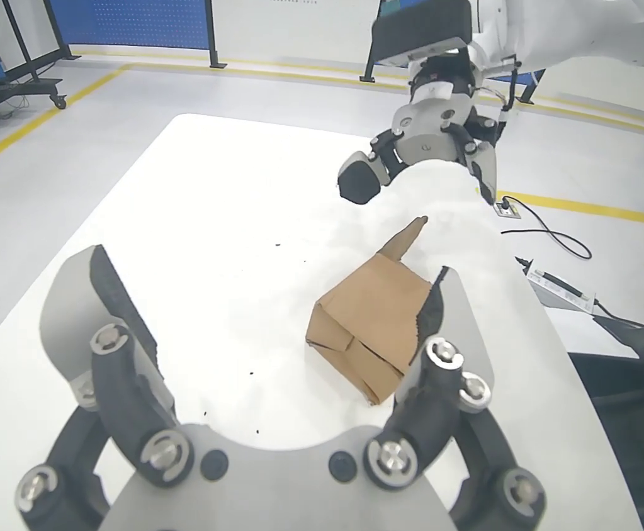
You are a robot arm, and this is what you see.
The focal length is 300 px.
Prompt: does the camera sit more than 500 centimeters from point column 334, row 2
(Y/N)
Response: N

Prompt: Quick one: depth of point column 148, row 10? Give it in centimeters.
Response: ~225.8 centimeters

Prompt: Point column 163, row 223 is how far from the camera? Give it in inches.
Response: ~14.8 inches

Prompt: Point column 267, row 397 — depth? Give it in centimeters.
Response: ~25.7 centimeters

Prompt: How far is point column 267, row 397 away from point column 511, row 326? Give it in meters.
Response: ~0.289 meters

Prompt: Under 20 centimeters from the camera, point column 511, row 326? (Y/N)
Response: N

